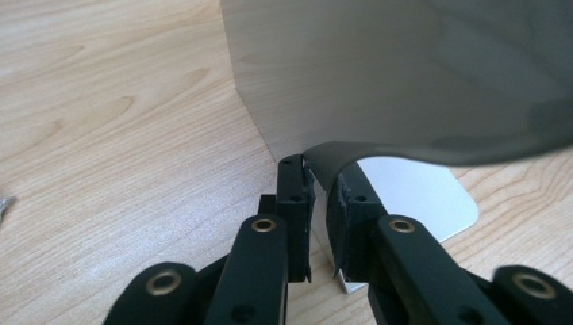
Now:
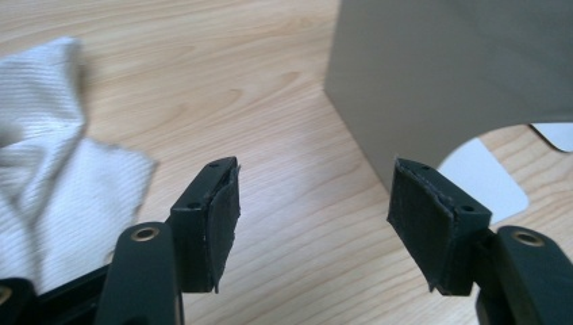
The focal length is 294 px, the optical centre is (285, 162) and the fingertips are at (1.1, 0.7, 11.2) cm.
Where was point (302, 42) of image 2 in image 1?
[217, 31]
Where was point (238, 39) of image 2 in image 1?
[140, 34]
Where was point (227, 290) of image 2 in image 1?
out of view
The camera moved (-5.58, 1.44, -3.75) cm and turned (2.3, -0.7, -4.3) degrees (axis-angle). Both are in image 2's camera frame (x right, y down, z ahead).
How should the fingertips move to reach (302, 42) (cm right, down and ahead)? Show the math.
Match in image 1: (217, 31)
Lens distortion: small
With the camera's turn undone = (217, 31) rotated by (-2.3, 0.7, 4.3) degrees = (231, 41)
Shift in x = 231 - 302 = -71 px
Pixels from centre = 231 - 285 = -54 px
Depth = (focal length * move right - pixels from centre * move ahead) / shift = (294 * (-5.58) - (-54) * (-3.75)) / (-71) = (-1640.52 - 202.5) / (-71) = -1843.02 / (-71) = 26.0 cm
Right of the camera = (x - centre x) * depth / focal length = (302 - 285) * 26.0 / 294 = 1.5 cm
Down from the camera = (y - centre y) * depth / focal length = (42 - 162) * 26.0 / 294 = -10.6 cm
From the fingertips = (right, down, depth) - fingertips = (1.5, -10.6, 26.0) - (1.1, 0.7, 11.2) = (0.4, -11.3, 14.8) cm
Between the fingers? no
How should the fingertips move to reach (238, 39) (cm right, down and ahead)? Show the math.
Match in image 1: (140, 34)
Lens distortion: small
With the camera's turn undone = (140, 34) rotated by (-2.3, 0.7, 4.3) degrees = (156, 38)
Shift in x = 156 - 238 = -82 px
Pixels from centre = 156 - 285 = -129 px
Depth = (focal length * move right - pixels from centre * move ahead) / shift = (294 * (-5.58) - (-129) * (-3.75)) / (-82) = (-1640.52 - 483.75) / (-82) = -2124.27 / (-82) = 25.9 cm
Right of the camera = (x - centre x) * depth / focal length = (238 - 285) * 25.9 / 294 = -4.1 cm
Down from the camera = (y - centre y) * depth / focal length = (39 - 162) * 25.9 / 294 = -10.8 cm
From the fingertips = (right, down, depth) - fingertips = (-4.1, -10.8, 25.9) - (1.1, 0.7, 11.2) = (-5.2, -11.5, 14.7) cm
Between the fingers? no
